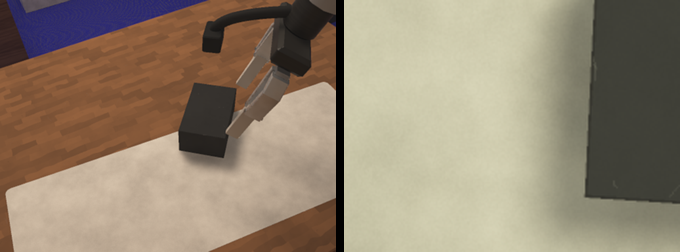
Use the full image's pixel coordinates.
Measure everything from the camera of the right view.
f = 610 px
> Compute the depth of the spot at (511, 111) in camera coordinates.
I'd estimate 21.2 centimeters.
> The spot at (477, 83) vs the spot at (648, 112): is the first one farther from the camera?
Yes.
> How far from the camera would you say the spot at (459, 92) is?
Looks like 21.6 centimeters.
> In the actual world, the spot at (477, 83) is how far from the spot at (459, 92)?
Just about 0.7 centimeters.
